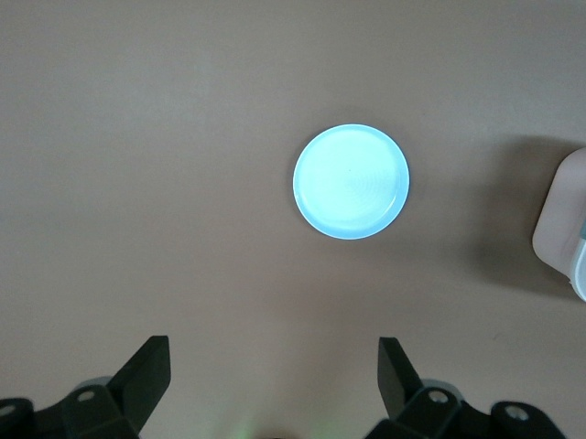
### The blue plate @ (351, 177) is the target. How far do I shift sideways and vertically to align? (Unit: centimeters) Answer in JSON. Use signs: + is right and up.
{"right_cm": 10.0, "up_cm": 10.0}

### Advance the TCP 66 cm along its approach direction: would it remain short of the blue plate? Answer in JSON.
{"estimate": false}

